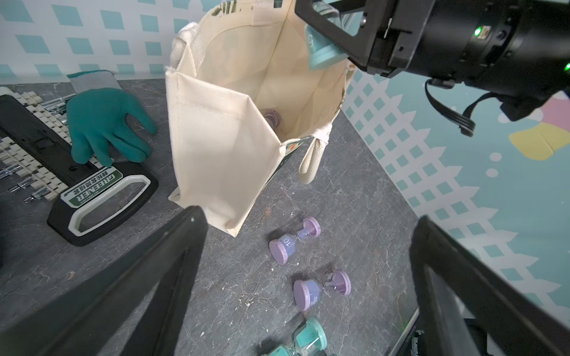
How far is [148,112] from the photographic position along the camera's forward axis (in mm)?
457

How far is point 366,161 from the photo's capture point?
662 millimetres

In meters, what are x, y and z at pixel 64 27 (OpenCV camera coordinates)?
(-0.372, -0.230, 0.334)

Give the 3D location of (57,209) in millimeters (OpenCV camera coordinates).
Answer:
(-318, 49, 278)

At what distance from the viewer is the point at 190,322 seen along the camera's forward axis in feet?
0.960

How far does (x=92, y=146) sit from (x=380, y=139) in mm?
710

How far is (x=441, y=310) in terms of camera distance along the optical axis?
72mm

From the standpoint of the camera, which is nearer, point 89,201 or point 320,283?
point 89,201

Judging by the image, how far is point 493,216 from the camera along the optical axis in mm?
511

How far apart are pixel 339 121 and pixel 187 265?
68.4 centimetres

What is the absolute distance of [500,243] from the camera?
0.516 m

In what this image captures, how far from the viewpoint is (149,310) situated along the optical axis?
0.236 ft

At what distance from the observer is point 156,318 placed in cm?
7.0

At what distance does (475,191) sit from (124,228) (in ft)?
2.581

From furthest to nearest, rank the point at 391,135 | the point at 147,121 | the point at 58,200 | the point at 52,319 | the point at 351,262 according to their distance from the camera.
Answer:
the point at 391,135
the point at 351,262
the point at 147,121
the point at 58,200
the point at 52,319

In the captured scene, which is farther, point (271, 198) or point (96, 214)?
point (271, 198)

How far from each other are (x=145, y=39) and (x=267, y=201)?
399 mm

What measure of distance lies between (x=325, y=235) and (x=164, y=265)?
1.447 ft

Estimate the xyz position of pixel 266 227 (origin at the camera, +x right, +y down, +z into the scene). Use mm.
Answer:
(-38, 107, 413)

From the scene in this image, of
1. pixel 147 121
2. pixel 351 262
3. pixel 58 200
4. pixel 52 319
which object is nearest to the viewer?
pixel 52 319

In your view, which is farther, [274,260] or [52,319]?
[274,260]

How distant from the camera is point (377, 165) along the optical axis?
2.226ft

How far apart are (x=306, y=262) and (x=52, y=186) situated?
437 millimetres
